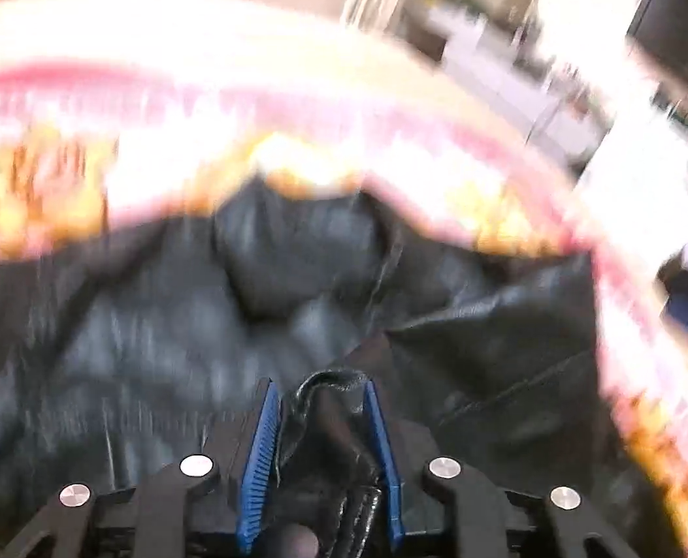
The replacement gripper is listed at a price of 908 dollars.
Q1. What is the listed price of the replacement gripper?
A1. 908 dollars

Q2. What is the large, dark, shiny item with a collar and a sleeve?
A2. It appears to be a black leather jacket.

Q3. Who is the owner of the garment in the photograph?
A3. The photograph does not show who owns the garment, so this cannot be determined.

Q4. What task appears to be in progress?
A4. The gripper appears to be grasping a piece of clothing, possibly to fold or rearrange it.

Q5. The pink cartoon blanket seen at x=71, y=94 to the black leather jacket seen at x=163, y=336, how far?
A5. The direct distance between the pink cartoon blanket seen at x=71, y=94 and the black leather jacket seen at x=163, y=336 works out to 0.410 meters.

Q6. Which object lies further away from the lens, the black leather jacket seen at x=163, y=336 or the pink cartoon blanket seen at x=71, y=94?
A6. Looking at the black leather jacket seen at x=163, y=336 and the pink cartoon blanket seen at x=71, y=94, the one further back is the pink cartoon blanket.

